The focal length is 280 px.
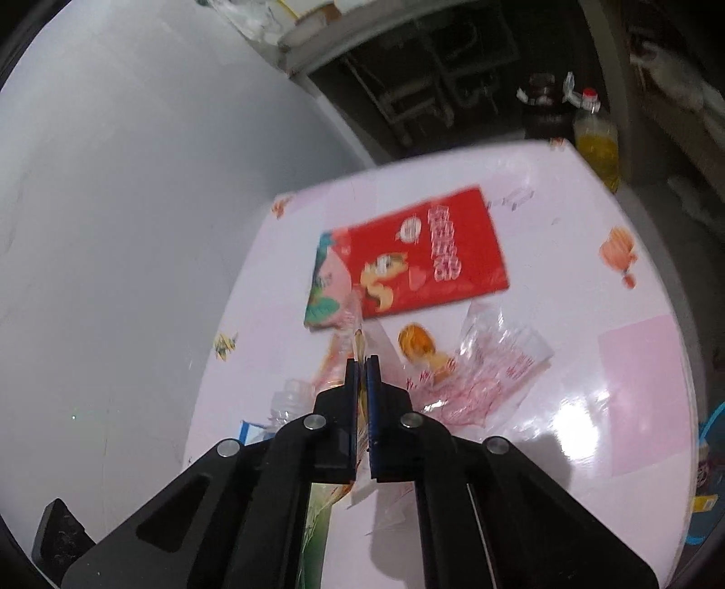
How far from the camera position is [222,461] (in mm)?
57

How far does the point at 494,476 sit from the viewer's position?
0.168 ft

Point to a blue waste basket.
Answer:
(707, 462)

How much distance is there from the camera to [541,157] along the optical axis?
0.780 feet

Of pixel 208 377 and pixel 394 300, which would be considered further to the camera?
pixel 208 377

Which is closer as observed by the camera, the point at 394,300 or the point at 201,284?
the point at 394,300

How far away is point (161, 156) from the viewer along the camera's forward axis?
1.232 ft

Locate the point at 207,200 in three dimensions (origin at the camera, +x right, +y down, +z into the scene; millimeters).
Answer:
(-302, -197, 473)

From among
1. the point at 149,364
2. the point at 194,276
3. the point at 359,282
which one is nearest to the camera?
the point at 359,282

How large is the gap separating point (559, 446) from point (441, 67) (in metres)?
1.297

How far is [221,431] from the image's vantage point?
29.9cm

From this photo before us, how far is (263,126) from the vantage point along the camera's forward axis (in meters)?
0.617

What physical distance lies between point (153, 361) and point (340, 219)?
0.369 metres

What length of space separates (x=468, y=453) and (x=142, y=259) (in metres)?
0.490

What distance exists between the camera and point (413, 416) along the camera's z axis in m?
0.077

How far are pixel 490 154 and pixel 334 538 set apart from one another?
0.435m

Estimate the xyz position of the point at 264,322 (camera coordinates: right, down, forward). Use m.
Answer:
(-0.129, 0.031, 0.364)

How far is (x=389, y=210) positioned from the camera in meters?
0.334
